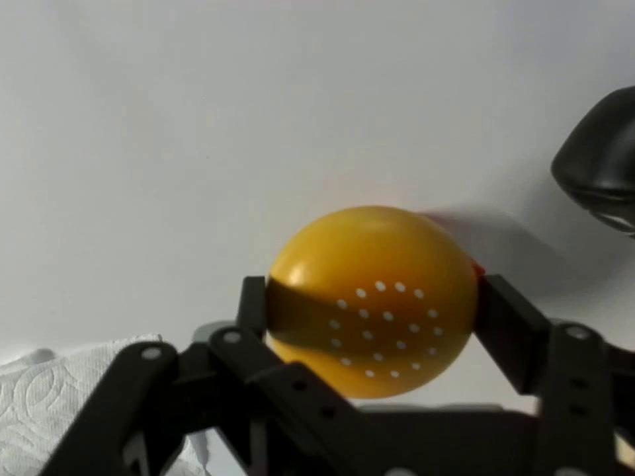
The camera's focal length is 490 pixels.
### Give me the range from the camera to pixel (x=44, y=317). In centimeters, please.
It's about 23.7 cm away.

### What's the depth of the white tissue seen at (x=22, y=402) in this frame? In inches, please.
Somewhere near 9.7 in.

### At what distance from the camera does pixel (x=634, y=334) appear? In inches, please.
It's about 10.3 in away.

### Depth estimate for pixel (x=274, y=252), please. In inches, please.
Maybe 9.2 in.

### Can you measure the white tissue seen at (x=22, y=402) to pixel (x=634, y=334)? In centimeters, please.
My estimate is 32.0 cm.

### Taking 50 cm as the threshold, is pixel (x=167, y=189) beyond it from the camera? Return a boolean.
False

